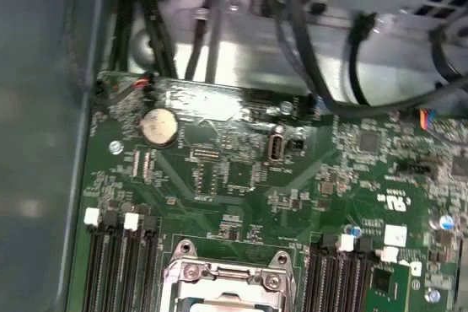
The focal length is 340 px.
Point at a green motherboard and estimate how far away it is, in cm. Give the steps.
Pixel: (244, 176)
Opposite edges: (76, 236), (457, 282)
Span in the image = √((457 - 76)² + (282 - 236)²) = 384 px
True span ≈ 22.5 cm
Distance = focal length · true span / span in the image = 340 · 22.5 / 384 = 19.9 cm
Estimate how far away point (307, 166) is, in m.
0.20
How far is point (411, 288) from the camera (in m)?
0.20
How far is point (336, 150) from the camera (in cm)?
19.6
